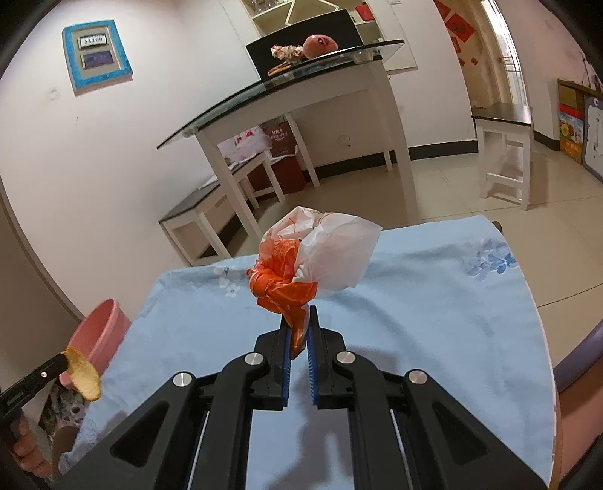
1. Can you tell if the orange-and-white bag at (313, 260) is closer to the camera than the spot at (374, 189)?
yes
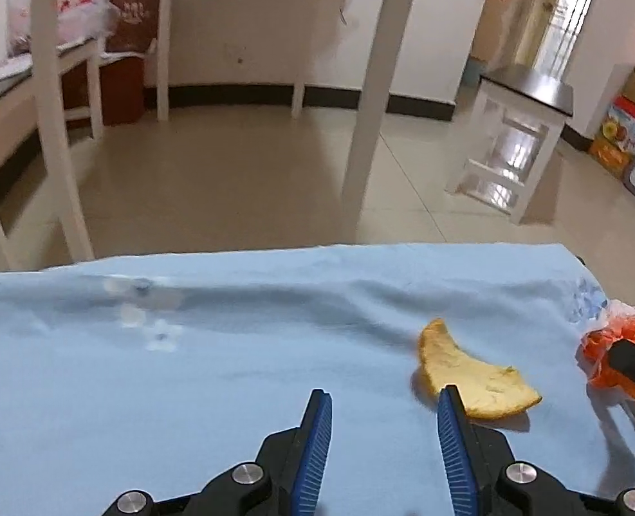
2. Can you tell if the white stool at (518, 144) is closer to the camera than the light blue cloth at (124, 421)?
no
